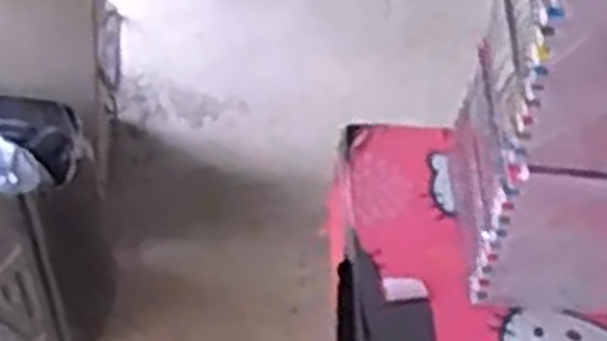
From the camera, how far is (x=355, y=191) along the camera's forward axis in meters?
0.737

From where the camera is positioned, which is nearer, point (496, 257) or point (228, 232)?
point (496, 257)

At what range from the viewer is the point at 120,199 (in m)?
1.936

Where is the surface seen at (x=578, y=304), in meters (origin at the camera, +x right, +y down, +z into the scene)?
(0.161, 0.079, 0.666)

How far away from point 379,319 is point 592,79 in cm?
19.6

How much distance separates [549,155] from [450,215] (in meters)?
0.148

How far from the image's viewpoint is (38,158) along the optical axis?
1658 millimetres

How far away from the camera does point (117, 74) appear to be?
2210 millimetres

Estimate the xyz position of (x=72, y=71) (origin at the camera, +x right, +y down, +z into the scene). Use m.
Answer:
(-0.345, -0.149, 1.648)

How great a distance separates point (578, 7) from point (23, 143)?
1256 mm

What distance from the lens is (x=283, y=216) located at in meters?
1.930

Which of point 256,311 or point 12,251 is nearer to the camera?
point 12,251

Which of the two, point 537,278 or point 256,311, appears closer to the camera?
point 537,278

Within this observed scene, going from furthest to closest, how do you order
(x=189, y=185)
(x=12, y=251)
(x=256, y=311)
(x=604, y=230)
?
(x=189, y=185) → (x=256, y=311) → (x=12, y=251) → (x=604, y=230)

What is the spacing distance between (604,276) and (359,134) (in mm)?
195

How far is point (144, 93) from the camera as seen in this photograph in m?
2.161

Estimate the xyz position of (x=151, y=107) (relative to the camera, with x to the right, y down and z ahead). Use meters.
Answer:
(-0.295, -0.123, 2.149)

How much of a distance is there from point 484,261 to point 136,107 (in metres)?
1.567

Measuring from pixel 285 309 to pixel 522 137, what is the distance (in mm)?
1237

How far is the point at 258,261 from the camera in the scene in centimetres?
185.6

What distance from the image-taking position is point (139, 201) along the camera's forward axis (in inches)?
76.14

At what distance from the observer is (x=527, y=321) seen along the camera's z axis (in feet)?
2.178

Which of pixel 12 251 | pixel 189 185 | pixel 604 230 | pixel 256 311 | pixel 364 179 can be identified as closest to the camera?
pixel 604 230
